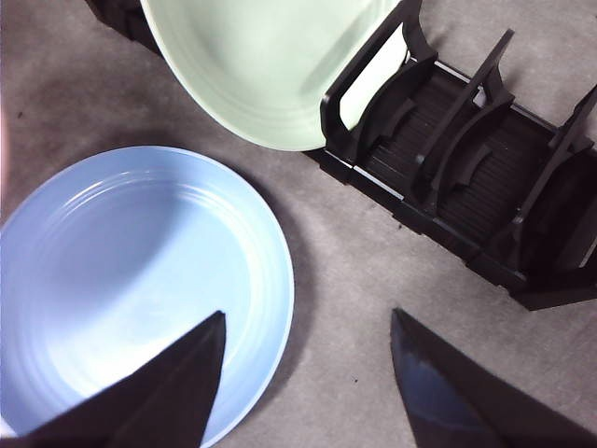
Could you estimate how far pixel (382, 36) is from the camera? No need to be exact.
257mm, roughly.
Has the rack at (466, 159) got more than 600mm of space between it and the camera? (Y/N)
N
Tell me how far into the scene pixel (504, 290) sits, measured from the camera. No need to be exact.
It's 278mm away.
Quick one: depth of the blue plate at (131, 281)? No need to be exact.
Somewhere near 280mm.
What depth would a depth sensor at the camera report for the green plate at (271, 65)? No need to be exact.
It's 272mm away.
Which one is more distant from the lens: pixel (82, 411) or pixel (464, 221)?
Pixel (464, 221) is more distant.
